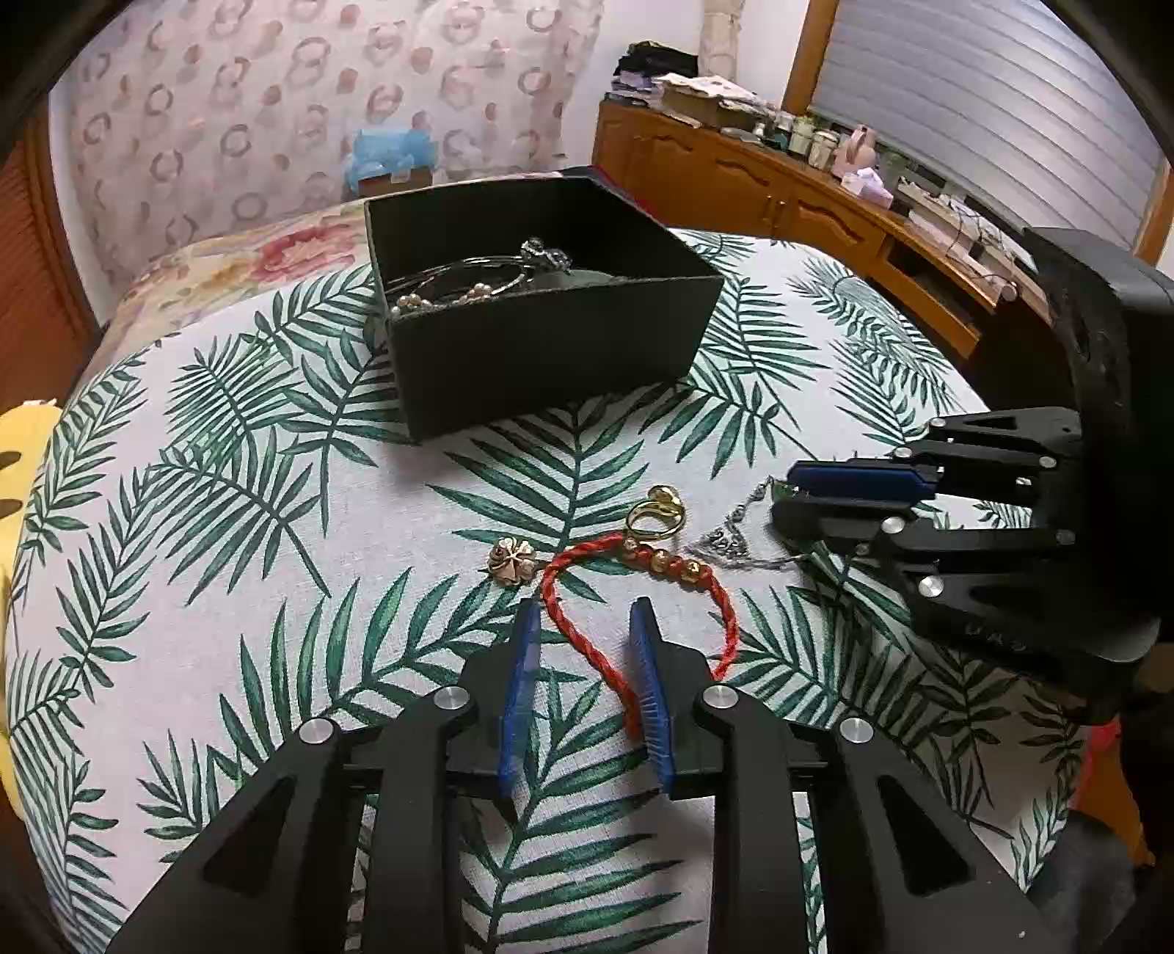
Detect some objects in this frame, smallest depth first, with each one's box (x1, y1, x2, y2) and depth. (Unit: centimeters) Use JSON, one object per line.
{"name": "gold flower charm", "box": [486, 537, 539, 586], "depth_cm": 13.7}
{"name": "black box", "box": [365, 178, 723, 440], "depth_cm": 14.0}
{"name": "gold ring", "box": [625, 485, 686, 542], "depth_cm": 16.0}
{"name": "wooden cabinet", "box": [776, 184, 886, 272], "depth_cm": 103.7}
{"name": "glass jar", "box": [808, 131, 839, 171], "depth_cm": 106.8}
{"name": "blue tissue pack", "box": [346, 129, 437, 193], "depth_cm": 126.7}
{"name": "wooden cabinet", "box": [593, 103, 787, 237], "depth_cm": 137.6}

